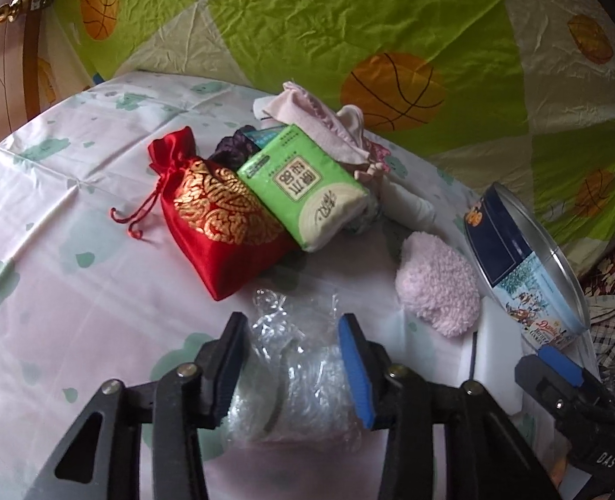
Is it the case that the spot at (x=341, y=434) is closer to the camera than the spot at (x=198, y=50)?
Yes.
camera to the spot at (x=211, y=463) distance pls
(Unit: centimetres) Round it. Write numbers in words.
Eight centimetres.
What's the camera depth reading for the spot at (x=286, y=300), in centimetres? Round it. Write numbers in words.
Thirteen centimetres.
